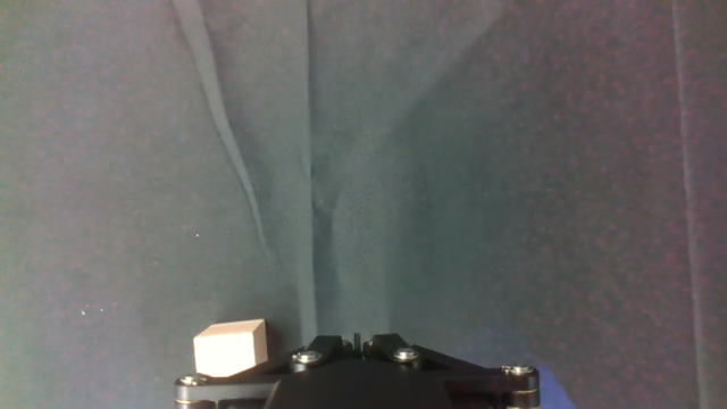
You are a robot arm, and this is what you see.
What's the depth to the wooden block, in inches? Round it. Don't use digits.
ten inches
